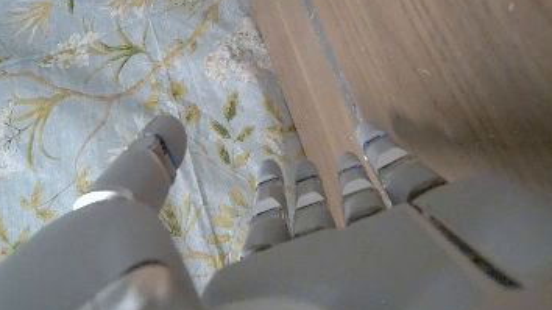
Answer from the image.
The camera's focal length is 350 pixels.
Camera distance of pixel (153, 67)? Use millimeters. A rough figure will do. Answer: Approx. 563 millimeters
Calculate the distance from pixel (370, 86) to pixel (186, 251). Use millimeters. A rough figure will do. Answer: Approx. 328 millimeters
Range to pixel (186, 251)? Use millimeters. A rough figure will do. Answer: Approx. 452 millimeters
Does pixel (357, 39) appear closer to the camera than pixel (410, 49) in this picture? True or false? Answer: False
How far back from the lens is pixel (534, 184)? Use millimeters. A rough figure will do. Answer: Approx. 123 millimeters
Out of pixel (53, 3) and pixel (370, 86), which is closer in? Answer: Pixel (370, 86)
